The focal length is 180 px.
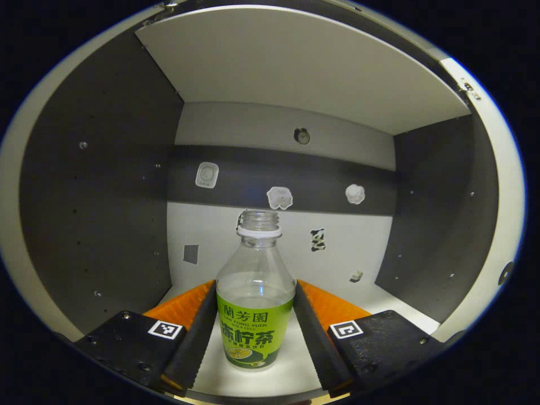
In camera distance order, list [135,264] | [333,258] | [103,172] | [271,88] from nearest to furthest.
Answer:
[103,172], [135,264], [271,88], [333,258]

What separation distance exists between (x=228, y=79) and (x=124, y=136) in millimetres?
177

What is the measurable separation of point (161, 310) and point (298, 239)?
0.843 feet

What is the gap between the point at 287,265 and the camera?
1.007ft

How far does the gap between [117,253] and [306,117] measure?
370 mm

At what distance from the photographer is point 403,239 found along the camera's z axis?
29.9cm

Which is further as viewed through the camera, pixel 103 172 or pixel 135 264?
pixel 135 264

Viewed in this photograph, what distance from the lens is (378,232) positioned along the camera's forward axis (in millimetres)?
337

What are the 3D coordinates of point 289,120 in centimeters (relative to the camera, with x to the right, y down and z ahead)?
(3.7, -16.5, 29.0)

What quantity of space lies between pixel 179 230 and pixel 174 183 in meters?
0.091

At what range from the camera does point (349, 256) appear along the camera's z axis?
330mm

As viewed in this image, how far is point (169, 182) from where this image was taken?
10.33 inches

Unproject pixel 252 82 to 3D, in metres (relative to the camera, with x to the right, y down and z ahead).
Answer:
(-0.022, -0.208, 0.217)

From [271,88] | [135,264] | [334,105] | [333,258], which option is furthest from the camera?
[333,258]

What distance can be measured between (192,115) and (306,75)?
8.04 inches

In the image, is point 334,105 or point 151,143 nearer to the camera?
point 151,143

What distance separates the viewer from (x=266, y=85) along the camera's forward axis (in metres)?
0.225

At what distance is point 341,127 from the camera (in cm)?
30.7

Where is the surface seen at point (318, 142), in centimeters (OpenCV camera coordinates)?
(8.8, -12.2, 30.0)

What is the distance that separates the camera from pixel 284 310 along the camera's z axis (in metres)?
0.107

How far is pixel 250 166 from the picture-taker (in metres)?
0.283

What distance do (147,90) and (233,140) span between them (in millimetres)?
168

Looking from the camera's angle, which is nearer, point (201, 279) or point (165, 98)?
point (165, 98)
